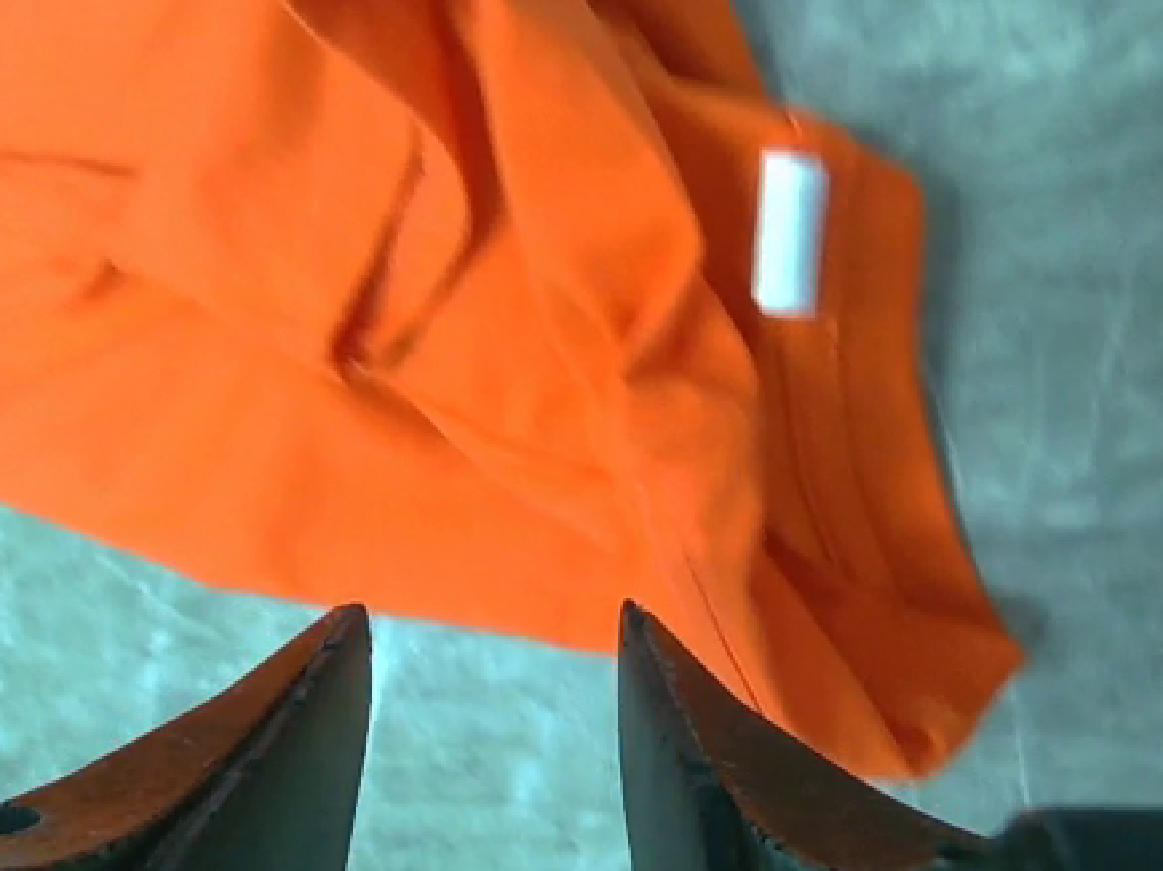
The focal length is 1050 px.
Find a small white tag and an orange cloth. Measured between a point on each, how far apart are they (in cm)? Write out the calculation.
Small white tag: at (792, 180), depth ≈ 17.5 cm
Orange cloth: at (266, 225), depth ≈ 23.5 cm
Gap in the image plane ≈ 10.3 cm
Depth gap = 23.5 - 17.5 = 6.0 cm
Total distance = √(gap in the image plane² + depth gap²) = √(10.3² + 6.0²) = 11.9 cm
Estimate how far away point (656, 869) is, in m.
0.103
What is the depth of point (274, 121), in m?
0.228
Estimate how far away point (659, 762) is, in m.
0.099
